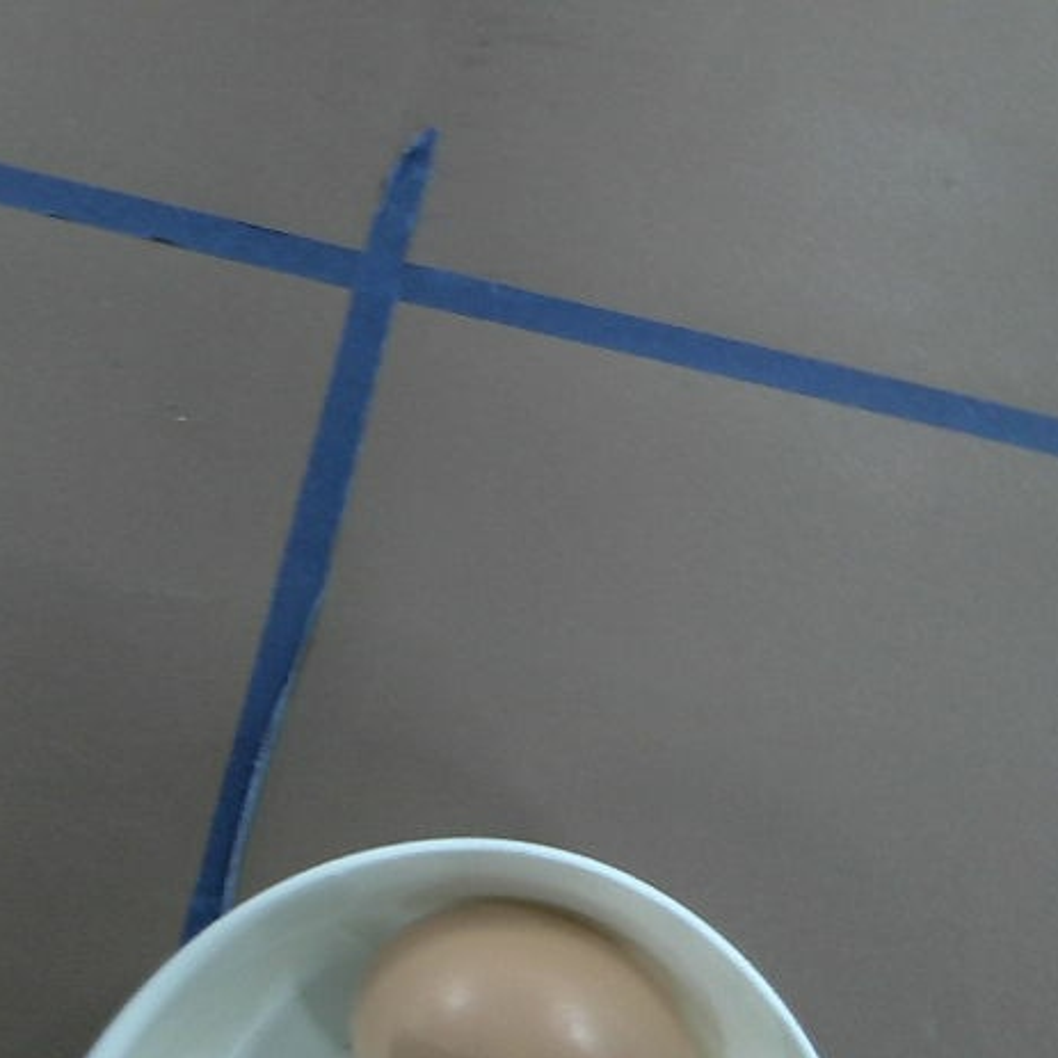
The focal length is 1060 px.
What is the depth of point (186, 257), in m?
0.235
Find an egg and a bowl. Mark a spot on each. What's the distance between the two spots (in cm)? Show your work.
Egg: at (497, 999), depth: about 16.4 cm
Bowl: at (243, 1015), depth: about 18.0 cm
Offset in the image plane: about 4.4 cm
Depth offset = 18.0 - 16.4 = 1.6 cm
Distance = sqrt(offset in the image plane^2 + depth offset^2) = sqrt(4.4^2 + 1.6^2) = 4.7 cm
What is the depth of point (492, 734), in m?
0.215
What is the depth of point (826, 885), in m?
0.216
